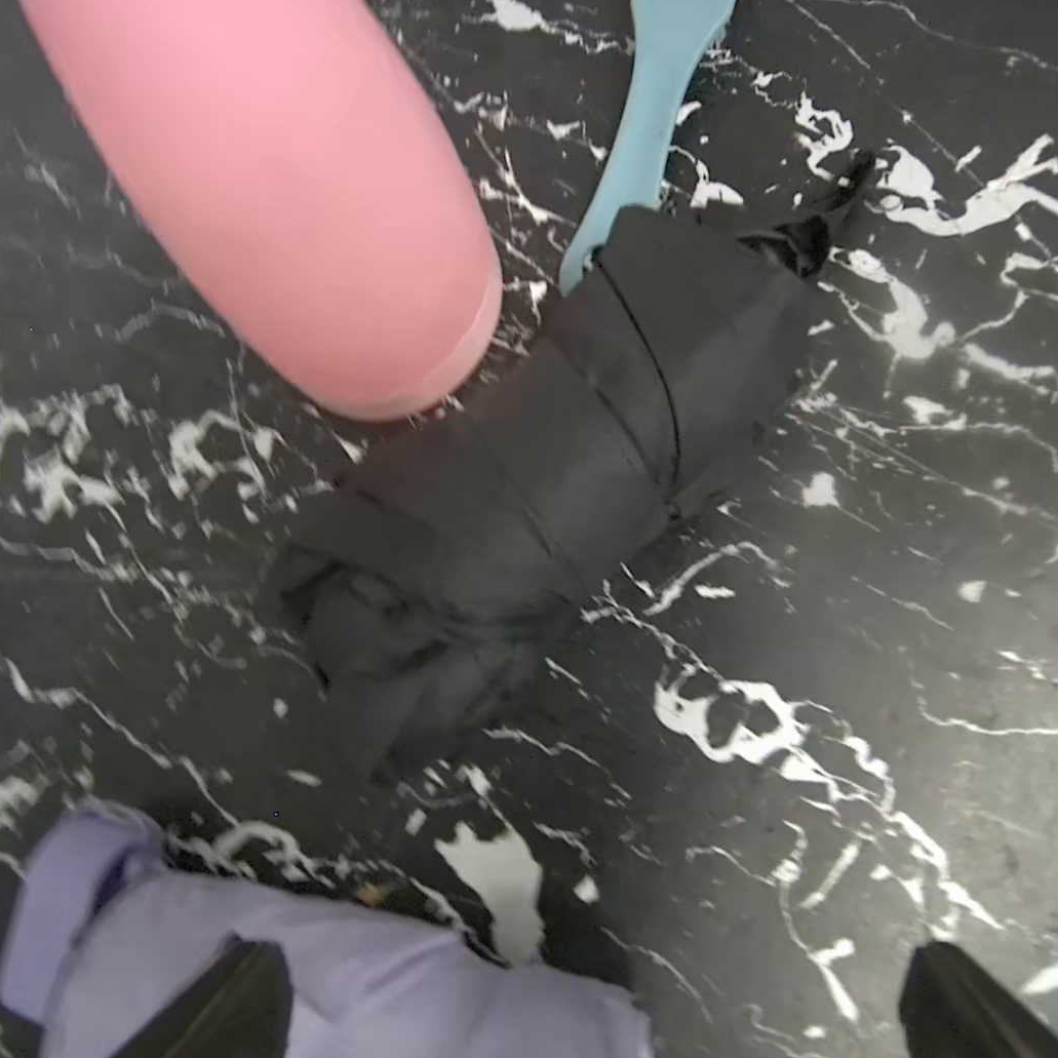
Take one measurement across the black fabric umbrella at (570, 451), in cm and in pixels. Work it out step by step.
Physical span ≈ 21.9 cm
Opposite edges: (324, 682), (872, 171)
Span in the image = √((872 - 324)² + (682 - 171)²) = 749 px
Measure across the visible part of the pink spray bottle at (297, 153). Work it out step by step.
Physical span ≈ 6.9 cm
Opposite edges: (158, 238), (415, 82)
Span in the image = √((415 - 158)² + (238 - 82)²) = 301 px
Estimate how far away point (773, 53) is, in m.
0.235
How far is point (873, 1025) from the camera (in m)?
0.184
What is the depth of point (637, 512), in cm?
17.1
